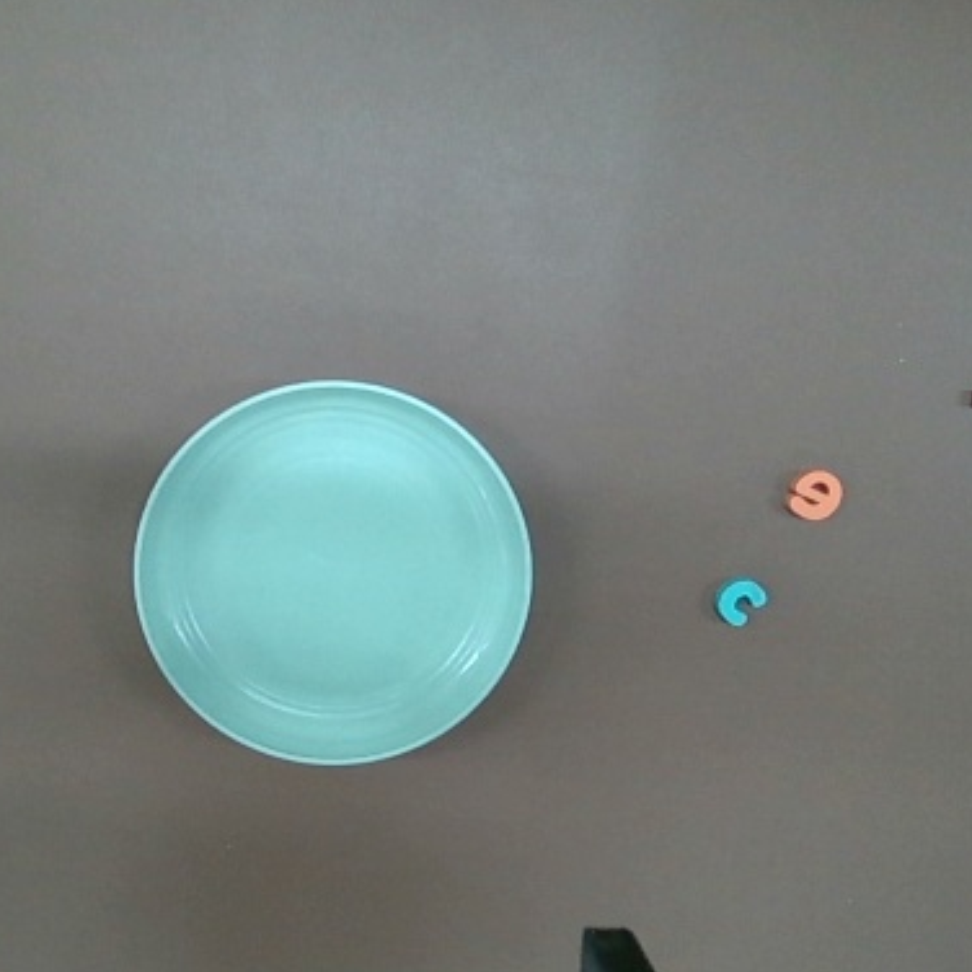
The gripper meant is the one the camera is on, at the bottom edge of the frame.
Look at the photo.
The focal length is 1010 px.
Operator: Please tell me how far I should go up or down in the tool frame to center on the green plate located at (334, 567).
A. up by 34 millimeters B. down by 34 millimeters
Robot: A
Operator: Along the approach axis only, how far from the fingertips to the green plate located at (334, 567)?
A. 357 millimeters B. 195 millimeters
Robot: A
